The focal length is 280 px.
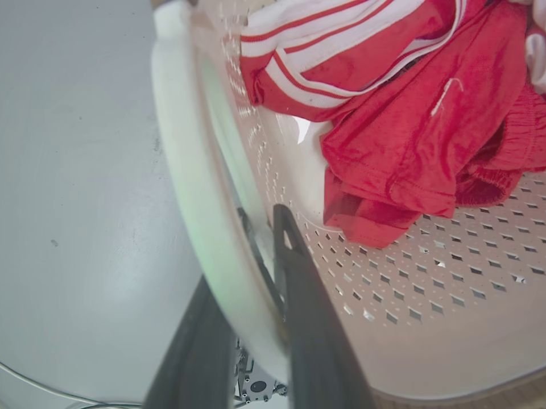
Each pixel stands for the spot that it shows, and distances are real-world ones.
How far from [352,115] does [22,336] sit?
2.276 feet

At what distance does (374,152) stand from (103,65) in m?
0.41

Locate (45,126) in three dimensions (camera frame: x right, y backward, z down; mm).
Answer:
(-355, -416, -121)

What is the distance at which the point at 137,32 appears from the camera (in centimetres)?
39.8

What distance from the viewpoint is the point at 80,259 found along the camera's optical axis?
0.48 m

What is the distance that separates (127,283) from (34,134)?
0.957 ft

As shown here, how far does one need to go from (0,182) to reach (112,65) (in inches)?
10.59

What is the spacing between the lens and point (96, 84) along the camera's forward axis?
410mm

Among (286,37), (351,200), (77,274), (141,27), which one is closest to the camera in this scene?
(286,37)

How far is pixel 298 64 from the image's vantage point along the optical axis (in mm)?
225

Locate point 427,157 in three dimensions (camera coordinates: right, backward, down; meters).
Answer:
(0.132, -0.237, -0.040)

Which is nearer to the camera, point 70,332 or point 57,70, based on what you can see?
point 57,70

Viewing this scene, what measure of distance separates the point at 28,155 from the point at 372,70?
0.51m

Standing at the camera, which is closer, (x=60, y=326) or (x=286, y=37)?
(x=286, y=37)

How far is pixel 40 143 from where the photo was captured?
1.384 ft

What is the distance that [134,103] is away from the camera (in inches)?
16.51

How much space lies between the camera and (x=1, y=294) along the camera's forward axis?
47.9 cm

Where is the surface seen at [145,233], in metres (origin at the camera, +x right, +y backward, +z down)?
(-0.221, -0.483, 0.050)

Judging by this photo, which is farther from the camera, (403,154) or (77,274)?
(77,274)

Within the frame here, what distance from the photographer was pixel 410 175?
243mm

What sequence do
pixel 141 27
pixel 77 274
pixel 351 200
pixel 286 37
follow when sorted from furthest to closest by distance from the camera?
1. pixel 77 274
2. pixel 141 27
3. pixel 351 200
4. pixel 286 37

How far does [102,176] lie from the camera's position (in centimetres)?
44.6

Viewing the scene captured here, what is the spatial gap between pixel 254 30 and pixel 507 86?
0.20m
